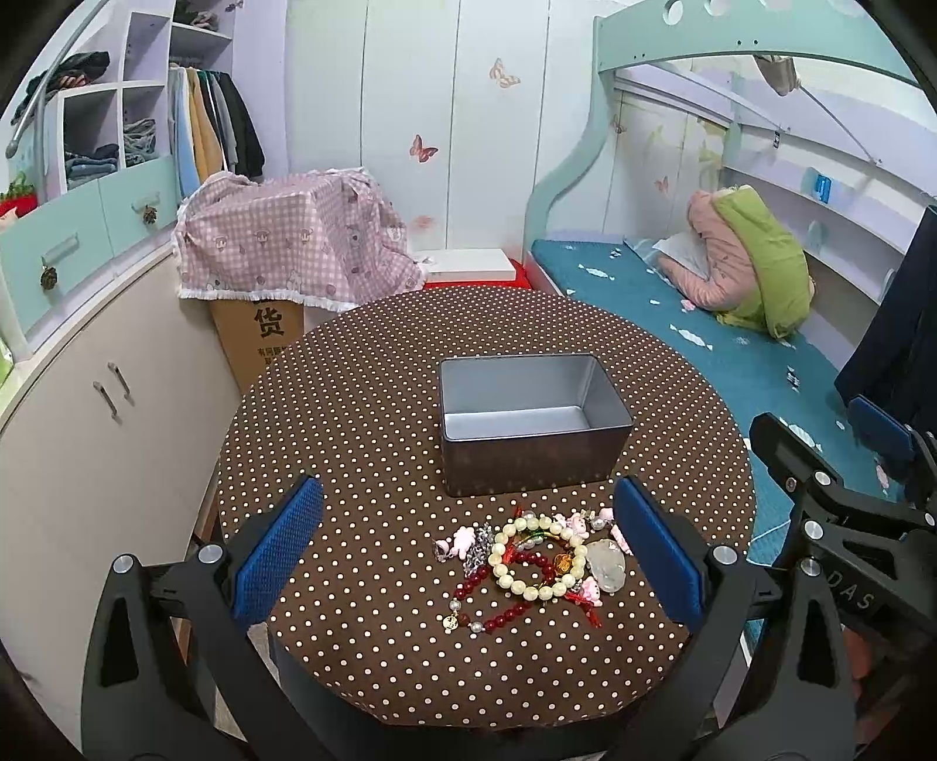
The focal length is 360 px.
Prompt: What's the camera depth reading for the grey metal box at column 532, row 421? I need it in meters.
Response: 0.340m.

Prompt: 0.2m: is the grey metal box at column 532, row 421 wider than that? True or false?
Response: False.

